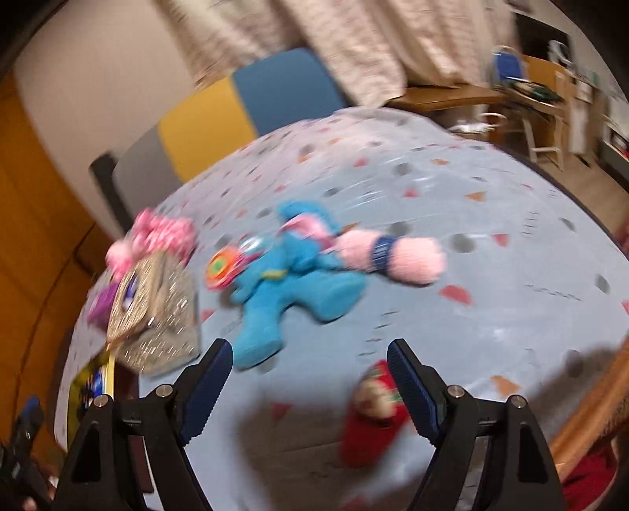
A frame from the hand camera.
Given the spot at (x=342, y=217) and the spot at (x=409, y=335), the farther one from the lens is the spot at (x=342, y=217).
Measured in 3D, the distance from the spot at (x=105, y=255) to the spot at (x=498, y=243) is 181.7cm.
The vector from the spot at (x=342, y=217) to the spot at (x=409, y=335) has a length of 22.0cm.
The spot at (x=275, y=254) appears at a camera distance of 28.0cm.
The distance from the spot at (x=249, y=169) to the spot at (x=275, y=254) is 47.0cm.
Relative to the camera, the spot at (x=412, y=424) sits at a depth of 16.4cm.
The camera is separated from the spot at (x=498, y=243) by 23.8cm.
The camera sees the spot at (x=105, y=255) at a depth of 115.6cm.
